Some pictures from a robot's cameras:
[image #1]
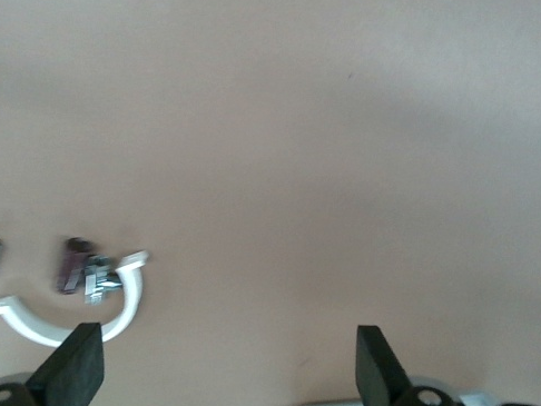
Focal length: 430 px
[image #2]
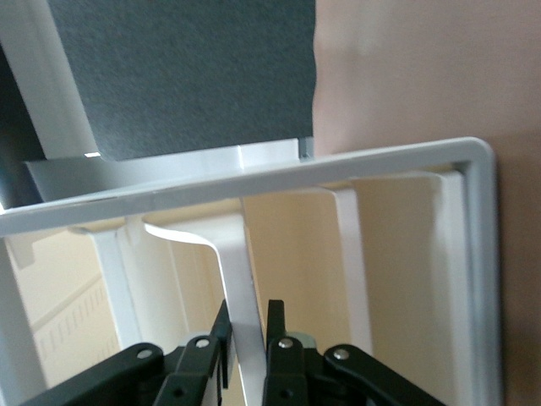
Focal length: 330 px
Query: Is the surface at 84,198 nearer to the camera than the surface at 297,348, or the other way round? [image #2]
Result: The surface at 297,348
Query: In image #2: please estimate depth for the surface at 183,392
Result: Approx. 3.4 inches
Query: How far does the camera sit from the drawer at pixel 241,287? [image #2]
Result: Approx. 5.5 inches
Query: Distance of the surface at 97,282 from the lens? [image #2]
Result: Approx. 10.6 inches
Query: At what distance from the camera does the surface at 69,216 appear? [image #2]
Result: Approx. 6.4 inches
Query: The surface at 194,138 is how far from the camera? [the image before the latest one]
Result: Approx. 17.9 inches
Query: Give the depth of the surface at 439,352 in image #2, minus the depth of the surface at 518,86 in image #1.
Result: -9.1 inches
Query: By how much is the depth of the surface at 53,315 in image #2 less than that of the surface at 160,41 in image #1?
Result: 8.0 inches
